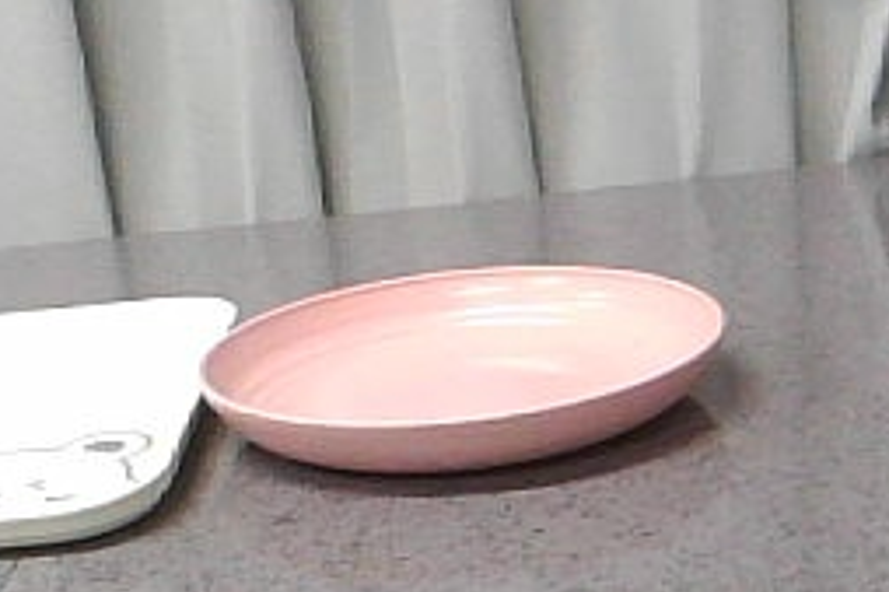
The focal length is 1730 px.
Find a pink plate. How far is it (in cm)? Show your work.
Position in the image: (453, 369)
Opposite edges: (209, 398), (716, 341)
Apparent span = √((716 - 209)² + (398 - 341)²) = 510 px
Real span ≈ 18.8 cm
Distance from the camera = focal length × real span / apparent span = 1730 × 18.8 / 510 = 63.8 cm
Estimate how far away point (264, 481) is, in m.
0.605
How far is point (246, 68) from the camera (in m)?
1.017
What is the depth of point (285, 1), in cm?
100.9
